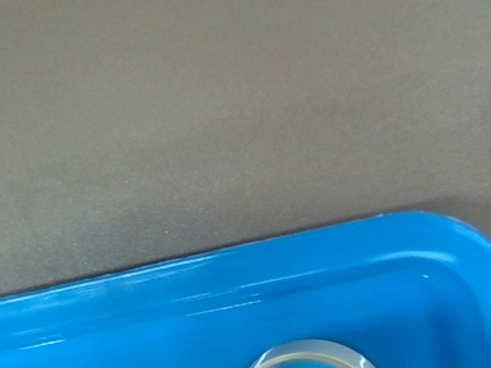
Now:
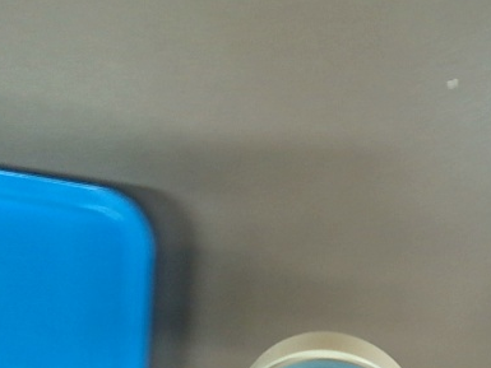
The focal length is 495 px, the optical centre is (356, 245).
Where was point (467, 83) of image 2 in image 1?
out of view
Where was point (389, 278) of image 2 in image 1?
out of view
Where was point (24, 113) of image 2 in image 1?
[203, 157]
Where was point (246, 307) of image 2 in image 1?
out of view
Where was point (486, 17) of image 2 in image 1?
out of view
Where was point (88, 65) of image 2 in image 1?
[286, 32]
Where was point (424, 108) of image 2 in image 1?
out of view
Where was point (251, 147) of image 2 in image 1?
out of view
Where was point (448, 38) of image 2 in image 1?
out of view
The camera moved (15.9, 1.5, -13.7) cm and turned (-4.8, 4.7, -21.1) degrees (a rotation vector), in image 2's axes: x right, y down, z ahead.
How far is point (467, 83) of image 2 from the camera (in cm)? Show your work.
Same point in image 1: out of view, so can't triangulate
Depth by eye ~ 29.0 cm
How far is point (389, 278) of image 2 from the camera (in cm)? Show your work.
Same point in image 1: out of view, so can't triangulate
Depth by eye ~ 31.9 cm
